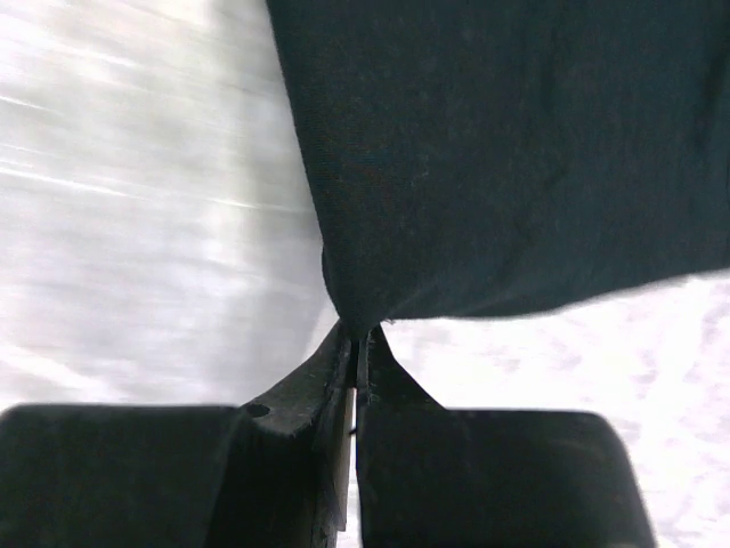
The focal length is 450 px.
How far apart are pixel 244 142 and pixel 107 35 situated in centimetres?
5.0

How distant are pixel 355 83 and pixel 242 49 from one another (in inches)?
1.54

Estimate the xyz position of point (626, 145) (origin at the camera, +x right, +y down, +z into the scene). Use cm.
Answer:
(11.2, -5.6, 19.7)

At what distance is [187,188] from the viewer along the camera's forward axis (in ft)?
0.529

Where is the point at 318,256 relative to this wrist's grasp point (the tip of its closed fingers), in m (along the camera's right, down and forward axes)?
(-0.017, -0.025, 0.037)

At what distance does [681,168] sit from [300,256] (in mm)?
182

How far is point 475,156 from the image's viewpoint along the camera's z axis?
0.183 metres

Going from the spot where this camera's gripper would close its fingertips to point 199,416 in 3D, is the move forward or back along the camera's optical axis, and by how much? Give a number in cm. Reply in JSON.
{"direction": "back", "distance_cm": 11.5}

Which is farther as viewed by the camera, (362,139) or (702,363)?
(702,363)

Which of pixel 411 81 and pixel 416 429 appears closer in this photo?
pixel 416 429

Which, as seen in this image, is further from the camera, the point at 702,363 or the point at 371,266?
the point at 702,363

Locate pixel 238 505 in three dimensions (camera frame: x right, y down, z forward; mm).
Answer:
(-11, 19, 36)

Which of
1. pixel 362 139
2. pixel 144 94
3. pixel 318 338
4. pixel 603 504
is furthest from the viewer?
pixel 318 338

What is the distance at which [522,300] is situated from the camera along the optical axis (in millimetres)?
221

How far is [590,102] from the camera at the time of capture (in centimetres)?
18.4

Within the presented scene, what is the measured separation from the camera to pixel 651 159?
203mm

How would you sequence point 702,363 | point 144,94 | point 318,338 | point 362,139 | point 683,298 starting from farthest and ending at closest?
point 702,363
point 683,298
point 318,338
point 362,139
point 144,94

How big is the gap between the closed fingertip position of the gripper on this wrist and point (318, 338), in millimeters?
61

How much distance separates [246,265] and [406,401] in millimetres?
118

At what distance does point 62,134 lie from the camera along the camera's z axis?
0.473ft

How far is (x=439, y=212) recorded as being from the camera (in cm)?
18.7

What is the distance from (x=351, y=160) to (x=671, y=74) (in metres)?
0.142

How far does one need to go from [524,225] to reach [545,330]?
69 millimetres

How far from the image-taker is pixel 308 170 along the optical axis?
164mm

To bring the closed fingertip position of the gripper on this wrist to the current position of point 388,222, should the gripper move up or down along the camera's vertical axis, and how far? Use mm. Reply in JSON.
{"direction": "up", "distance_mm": 38}

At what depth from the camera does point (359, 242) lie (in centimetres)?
17.5

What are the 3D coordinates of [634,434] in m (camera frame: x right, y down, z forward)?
(0.179, 0.111, 0.304)
